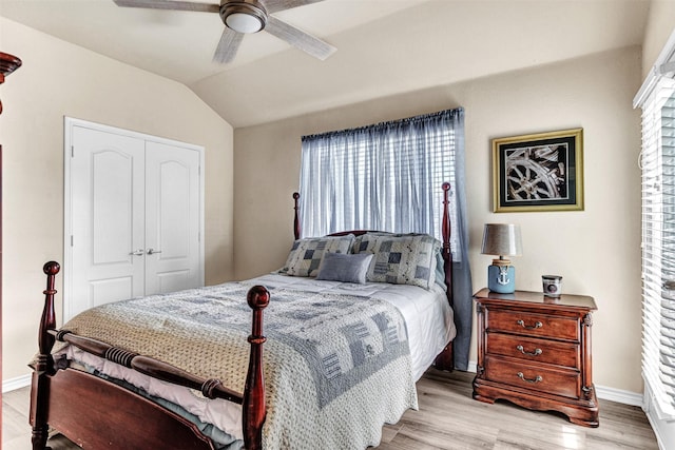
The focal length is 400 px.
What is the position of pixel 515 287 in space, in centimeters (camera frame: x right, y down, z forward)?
(137, 48, 311)

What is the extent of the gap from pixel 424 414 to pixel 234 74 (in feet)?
11.5

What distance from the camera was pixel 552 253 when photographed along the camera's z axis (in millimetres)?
2986

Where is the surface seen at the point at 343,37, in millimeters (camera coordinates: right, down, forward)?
(47, -1535, 3295)

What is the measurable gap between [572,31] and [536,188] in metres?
1.09

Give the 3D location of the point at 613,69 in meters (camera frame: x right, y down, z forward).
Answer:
(1.91, -1.08, 2.78)

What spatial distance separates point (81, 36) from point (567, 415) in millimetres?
4523

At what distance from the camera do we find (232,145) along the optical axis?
4922 millimetres

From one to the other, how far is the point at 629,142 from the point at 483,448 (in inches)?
86.3

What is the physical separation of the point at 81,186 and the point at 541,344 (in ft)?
12.4

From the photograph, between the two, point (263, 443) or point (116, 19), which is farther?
point (116, 19)

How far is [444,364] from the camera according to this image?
3.29m

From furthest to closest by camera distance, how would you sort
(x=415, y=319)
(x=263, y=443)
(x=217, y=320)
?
(x=415, y=319)
(x=217, y=320)
(x=263, y=443)

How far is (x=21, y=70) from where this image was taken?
3.12 meters

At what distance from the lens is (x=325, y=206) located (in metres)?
4.09

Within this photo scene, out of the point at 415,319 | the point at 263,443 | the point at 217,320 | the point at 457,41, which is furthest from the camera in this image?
the point at 457,41

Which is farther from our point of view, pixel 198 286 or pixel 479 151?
pixel 198 286

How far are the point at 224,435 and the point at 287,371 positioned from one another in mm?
333

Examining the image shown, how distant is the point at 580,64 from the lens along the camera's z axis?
2.89m

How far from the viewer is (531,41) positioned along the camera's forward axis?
2889mm

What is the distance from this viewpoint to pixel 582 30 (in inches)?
107

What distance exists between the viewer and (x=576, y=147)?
289 centimetres

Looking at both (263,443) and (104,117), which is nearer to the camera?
(263,443)
